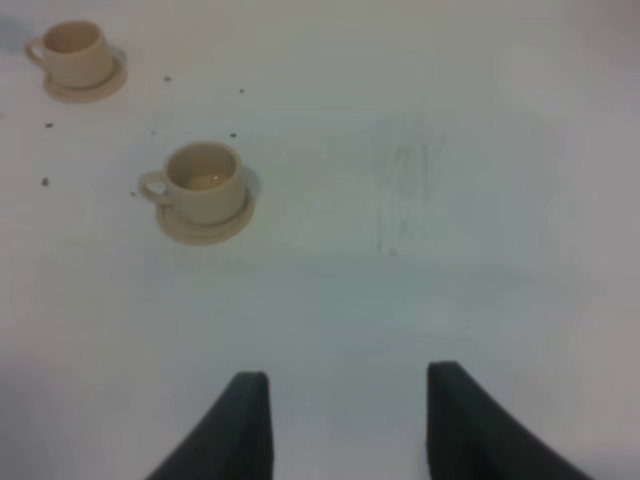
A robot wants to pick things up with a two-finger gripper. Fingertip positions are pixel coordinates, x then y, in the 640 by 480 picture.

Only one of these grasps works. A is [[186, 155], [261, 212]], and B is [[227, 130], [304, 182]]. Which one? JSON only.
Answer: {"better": "A", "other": "misses"}

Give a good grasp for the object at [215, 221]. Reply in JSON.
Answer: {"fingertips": [[155, 193], [256, 175]]}

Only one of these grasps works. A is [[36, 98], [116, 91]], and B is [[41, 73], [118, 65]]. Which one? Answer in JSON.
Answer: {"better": "B", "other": "misses"}

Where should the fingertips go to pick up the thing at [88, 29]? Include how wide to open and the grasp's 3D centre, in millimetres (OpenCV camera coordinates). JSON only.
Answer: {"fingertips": [[38, 75], [123, 53]], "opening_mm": 77, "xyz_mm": [-216, -164, 556]}

